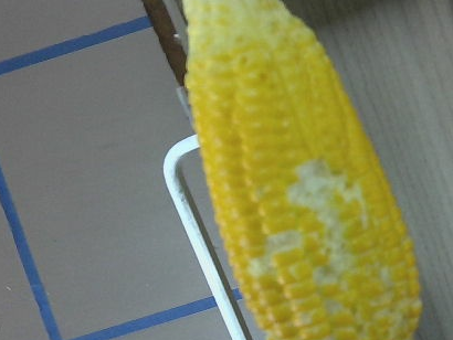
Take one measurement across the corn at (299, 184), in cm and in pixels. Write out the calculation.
Real size ≈ 4.6 cm
Edge pixels: (215, 217), (376, 155)
Size in the image = √((376 − 215)² + (217 − 155)²) = 173 px
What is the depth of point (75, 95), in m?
0.43
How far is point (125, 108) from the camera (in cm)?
42.8
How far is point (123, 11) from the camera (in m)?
0.42
